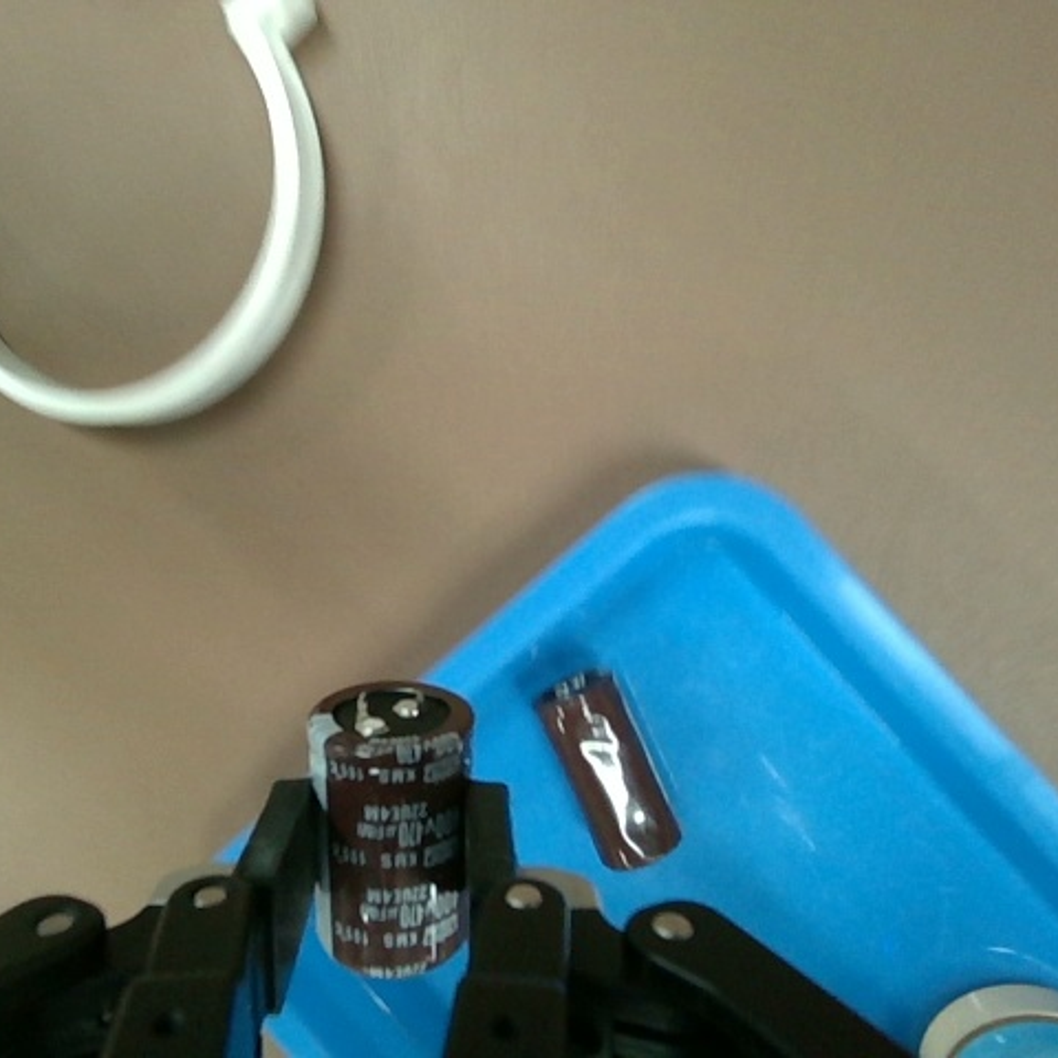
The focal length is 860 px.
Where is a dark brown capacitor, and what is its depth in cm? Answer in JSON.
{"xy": [384, 825], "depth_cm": 14.8}
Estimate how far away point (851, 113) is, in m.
0.263
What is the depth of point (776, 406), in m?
0.278
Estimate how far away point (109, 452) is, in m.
0.336
